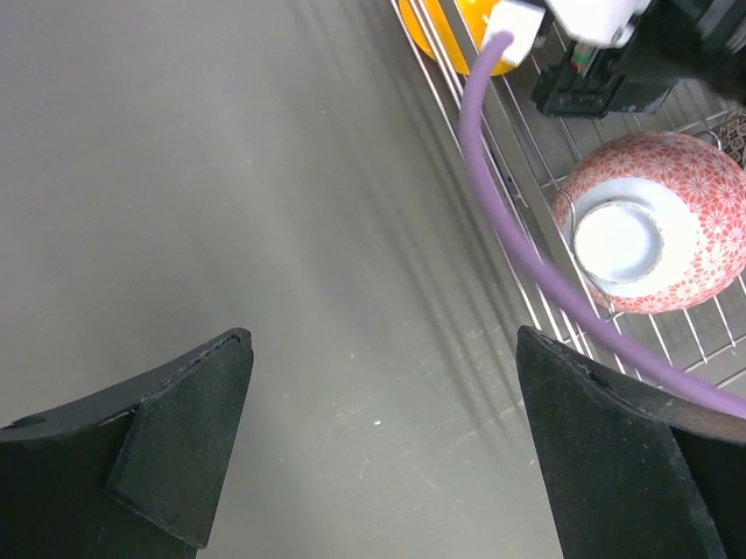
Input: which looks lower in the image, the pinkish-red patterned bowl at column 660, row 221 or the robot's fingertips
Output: the robot's fingertips
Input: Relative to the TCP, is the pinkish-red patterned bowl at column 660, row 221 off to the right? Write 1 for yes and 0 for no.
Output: 1
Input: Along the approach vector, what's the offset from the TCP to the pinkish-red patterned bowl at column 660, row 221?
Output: 9.8 cm
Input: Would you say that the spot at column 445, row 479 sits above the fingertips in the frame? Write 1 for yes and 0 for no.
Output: 0
